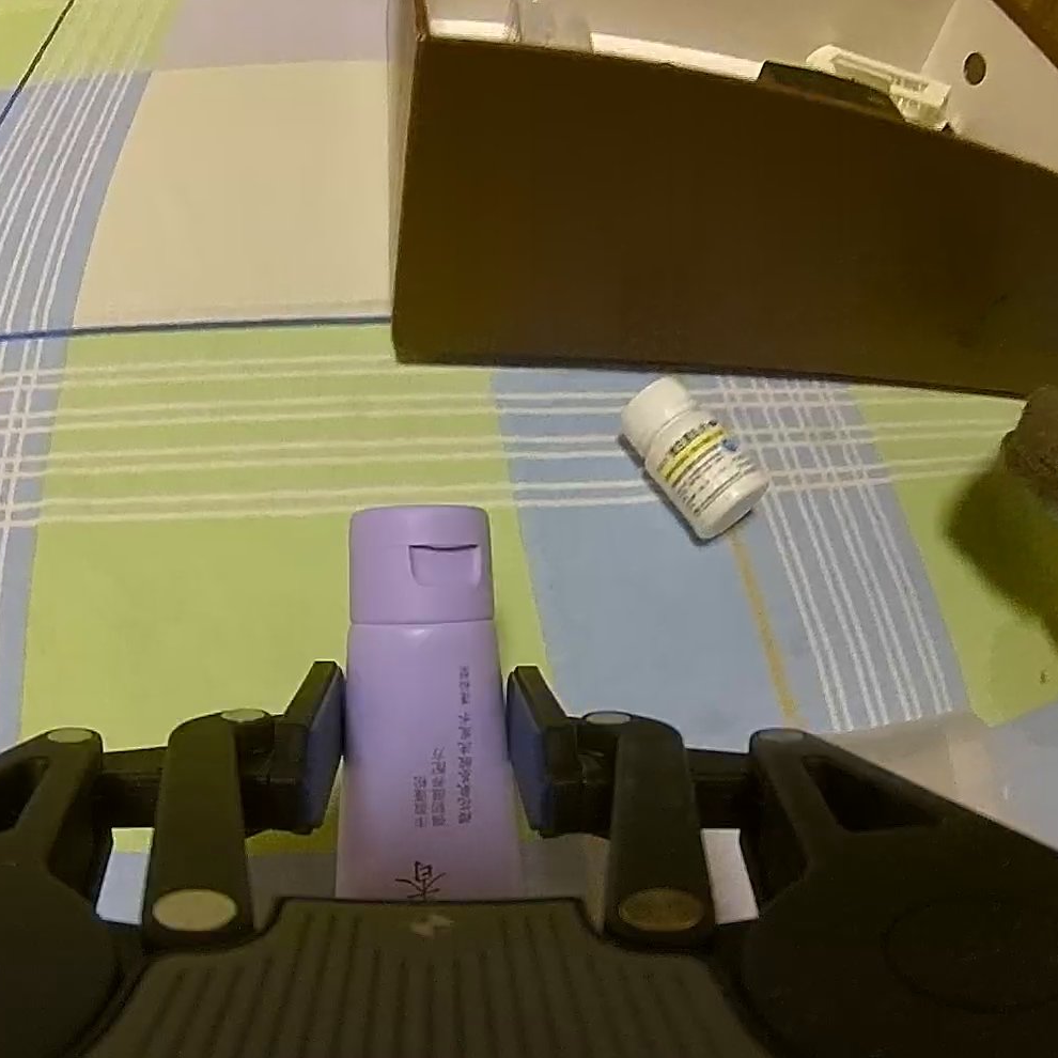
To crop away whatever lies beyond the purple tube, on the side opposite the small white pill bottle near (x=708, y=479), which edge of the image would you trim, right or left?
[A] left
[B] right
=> [A]
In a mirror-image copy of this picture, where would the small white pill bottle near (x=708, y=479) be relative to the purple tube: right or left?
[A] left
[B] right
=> [A]
